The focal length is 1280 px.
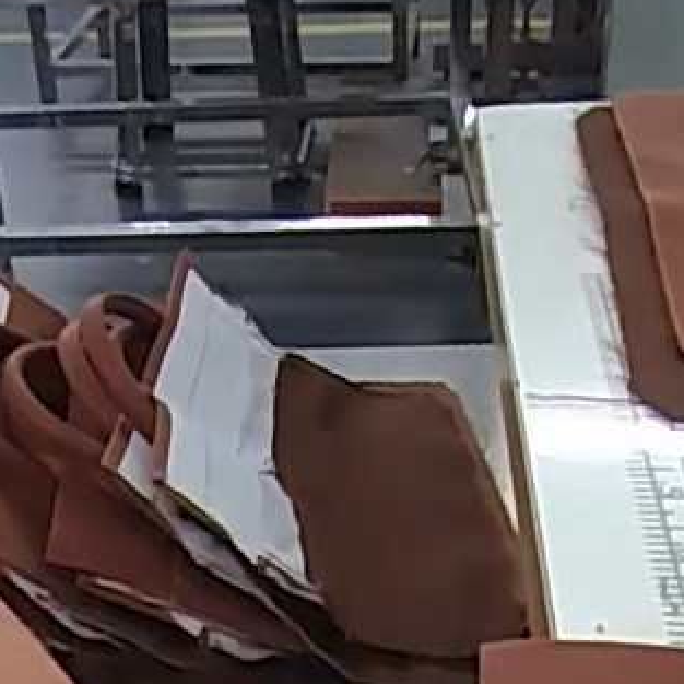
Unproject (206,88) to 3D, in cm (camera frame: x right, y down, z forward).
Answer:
(-28.3, -52.9, 264.6)

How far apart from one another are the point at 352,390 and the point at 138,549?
0.869ft

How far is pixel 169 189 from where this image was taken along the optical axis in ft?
8.200

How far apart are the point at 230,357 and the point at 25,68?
2.063 meters

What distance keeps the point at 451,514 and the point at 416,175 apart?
147.6cm

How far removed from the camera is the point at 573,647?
29.3 cm

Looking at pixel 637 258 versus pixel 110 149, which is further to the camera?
pixel 110 149

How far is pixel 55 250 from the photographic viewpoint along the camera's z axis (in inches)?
64.45

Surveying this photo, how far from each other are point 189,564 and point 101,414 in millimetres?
98

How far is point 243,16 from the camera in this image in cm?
269.2

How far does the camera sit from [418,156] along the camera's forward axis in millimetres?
2160

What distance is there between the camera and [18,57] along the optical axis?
2674 mm

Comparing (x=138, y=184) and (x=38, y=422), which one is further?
(x=138, y=184)

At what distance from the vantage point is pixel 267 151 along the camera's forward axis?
7.685 feet

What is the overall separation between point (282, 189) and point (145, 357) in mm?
1718

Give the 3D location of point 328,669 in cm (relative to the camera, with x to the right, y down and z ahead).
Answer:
(-0.7, 16.0, 63.1)

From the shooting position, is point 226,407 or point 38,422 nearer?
point 38,422

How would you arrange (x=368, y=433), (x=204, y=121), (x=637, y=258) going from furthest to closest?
(x=204, y=121) → (x=368, y=433) → (x=637, y=258)

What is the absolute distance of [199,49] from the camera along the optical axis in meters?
2.755

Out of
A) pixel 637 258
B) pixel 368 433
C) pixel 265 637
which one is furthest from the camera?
pixel 368 433

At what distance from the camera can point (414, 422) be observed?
32.78 inches

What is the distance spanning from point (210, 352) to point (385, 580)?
6.71 inches

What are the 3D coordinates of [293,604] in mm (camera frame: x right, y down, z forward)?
(-24, 127, 626)
